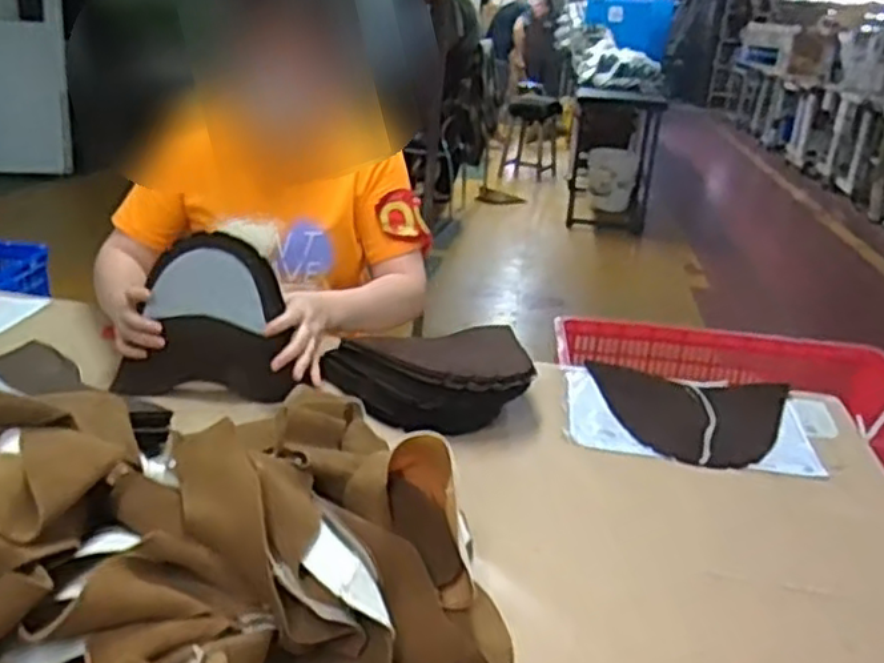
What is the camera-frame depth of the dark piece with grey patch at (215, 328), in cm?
102.2
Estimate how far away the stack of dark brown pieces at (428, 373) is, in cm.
107.3
